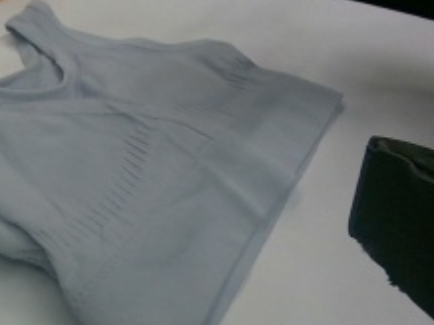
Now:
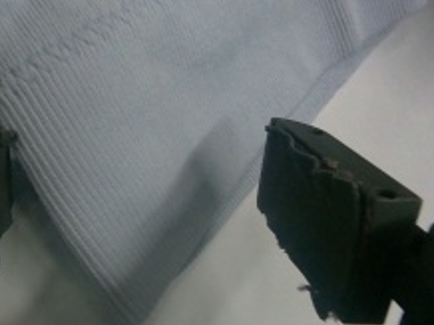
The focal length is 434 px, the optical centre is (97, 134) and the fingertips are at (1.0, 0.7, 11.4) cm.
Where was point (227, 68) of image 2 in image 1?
[184, 257]
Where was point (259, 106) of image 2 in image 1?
[210, 271]
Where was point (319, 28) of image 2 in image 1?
[235, 216]
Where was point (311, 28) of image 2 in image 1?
[230, 218]
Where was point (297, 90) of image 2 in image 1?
[234, 253]
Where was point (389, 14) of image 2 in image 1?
[275, 193]
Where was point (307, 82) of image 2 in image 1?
[239, 247]
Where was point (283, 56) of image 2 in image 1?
[218, 239]
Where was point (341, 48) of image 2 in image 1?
[253, 222]
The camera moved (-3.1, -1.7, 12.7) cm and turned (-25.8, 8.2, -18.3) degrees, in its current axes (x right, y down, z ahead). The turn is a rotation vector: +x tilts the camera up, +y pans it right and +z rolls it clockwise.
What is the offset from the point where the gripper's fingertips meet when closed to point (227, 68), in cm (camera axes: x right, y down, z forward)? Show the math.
Match in image 1: (184, 257)
Lens distortion: small
With the camera's turn undone = (184, 257) rotated by (25.8, -8.2, 18.3) degrees = (109, 71)
Parallax in x = 109 - 227 = -118 px
Pixels from centre = 109 - 97 = 12 px
Depth = (focal length * move right - pixels from centre * move ahead) / parallax = (434 * (-3.1) - 12 * 12.7) / (-118) = (-1345.4 - 152.4) / (-118) = -1497.8 / (-118) = 12.7 cm
Right of the camera = (x - centre x) * depth / focal length = (227 - 97) * 12.7 / 434 = 3.8 cm
Down from the camera = (y - centre y) * depth / focal length = (68 - 134) * 12.7 / 434 = -1.9 cm
From the fingertips = (right, down, depth) - fingertips = (3.8, -1.9, 12.7) - (1.0, 0.7, 11.4) = (2.8, -2.6, 1.3) cm
Between the fingers? no
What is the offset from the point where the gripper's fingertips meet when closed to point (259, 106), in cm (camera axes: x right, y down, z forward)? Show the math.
Match in image 1: (210, 271)
Lens distortion: small
With the camera's turn undone = (210, 271) rotated by (25.8, -8.2, 18.3) degrees = (127, 90)
Parallax in x = 127 - 259 = -132 px
Pixels from centre = 127 - 97 = 30 px
Depth = (focal length * move right - pixels from centre * move ahead) / parallax = (434 * (-3.1) - 30 * 12.7) / (-132) = (-1345.4 - 381) / (-132) = -1726.4 / (-132) = 13.1 cm
Right of the camera = (x - centre x) * depth / focal length = (259 - 97) * 13.1 / 434 = 4.9 cm
Down from the camera = (y - centre y) * depth / focal length = (106 - 134) * 13.1 / 434 = -0.8 cm
From the fingertips = (right, down, depth) - fingertips = (4.9, -0.8, 13.1) - (1.0, 0.7, 11.4) = (3.9, -1.5, 1.7) cm
Between the fingers? no
